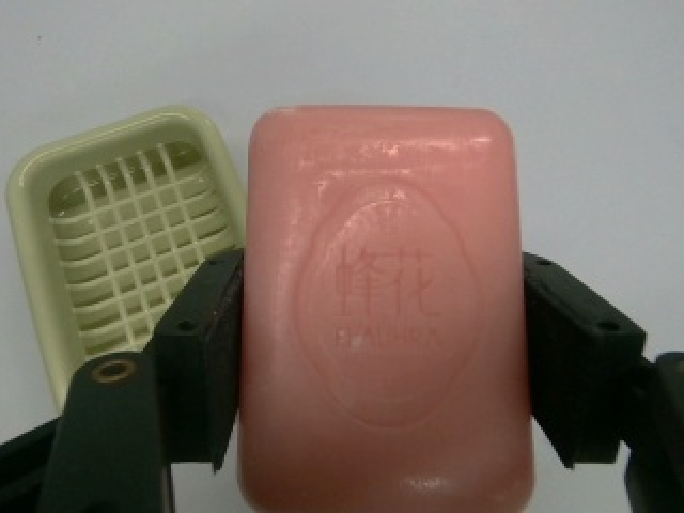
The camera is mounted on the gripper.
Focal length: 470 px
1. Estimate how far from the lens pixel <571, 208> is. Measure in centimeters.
22.2 centimeters
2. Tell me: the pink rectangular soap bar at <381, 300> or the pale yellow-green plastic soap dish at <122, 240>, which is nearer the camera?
the pink rectangular soap bar
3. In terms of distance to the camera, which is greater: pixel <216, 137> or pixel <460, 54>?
pixel <460, 54>
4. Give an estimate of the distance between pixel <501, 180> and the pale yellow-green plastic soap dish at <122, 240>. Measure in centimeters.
15.4 centimeters
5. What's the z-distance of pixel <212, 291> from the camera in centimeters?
7.9 centimeters
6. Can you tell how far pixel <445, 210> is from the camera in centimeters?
8.2 centimeters
